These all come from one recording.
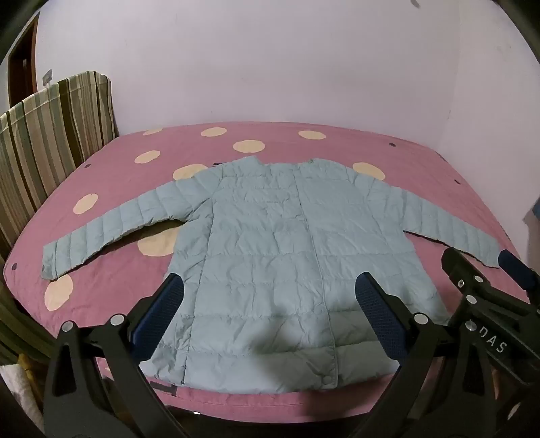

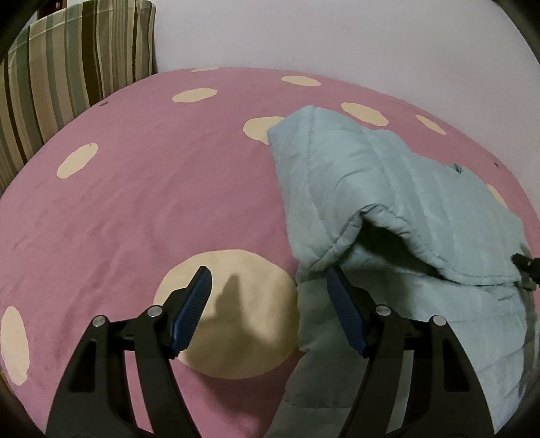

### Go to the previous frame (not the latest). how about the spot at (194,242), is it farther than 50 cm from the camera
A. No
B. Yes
A

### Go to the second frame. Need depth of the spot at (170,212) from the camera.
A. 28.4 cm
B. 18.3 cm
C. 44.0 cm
B

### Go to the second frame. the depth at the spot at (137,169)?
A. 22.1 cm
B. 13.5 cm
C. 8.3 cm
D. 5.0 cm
A

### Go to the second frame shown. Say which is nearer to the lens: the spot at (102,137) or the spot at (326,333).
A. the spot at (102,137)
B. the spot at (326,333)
B

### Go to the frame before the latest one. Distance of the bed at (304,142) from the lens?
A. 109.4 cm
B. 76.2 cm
B

